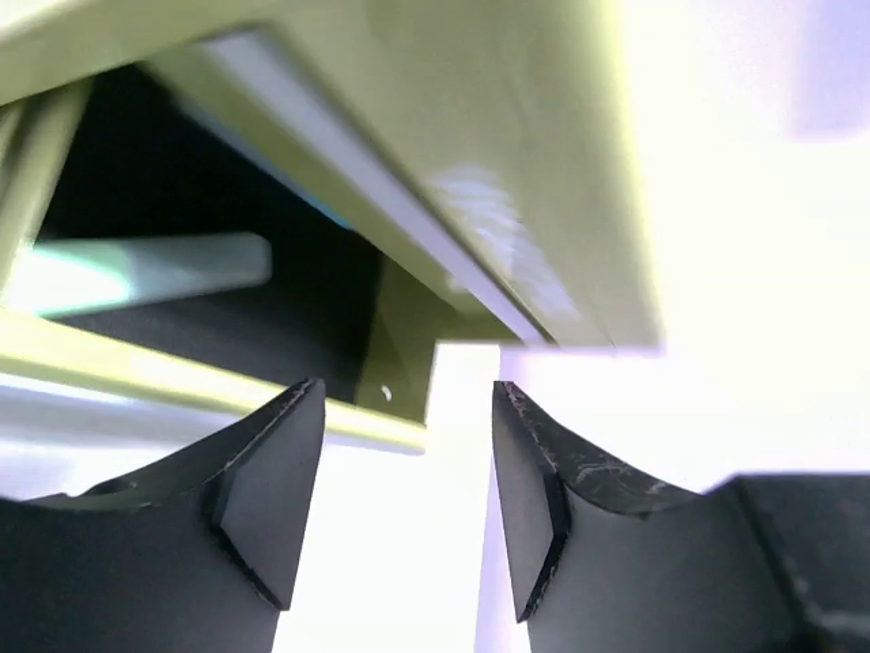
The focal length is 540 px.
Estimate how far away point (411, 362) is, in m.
0.342
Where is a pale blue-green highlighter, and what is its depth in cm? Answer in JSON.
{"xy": [135, 270], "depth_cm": 21.0}
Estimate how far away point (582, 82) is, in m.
0.107
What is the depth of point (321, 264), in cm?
31.7
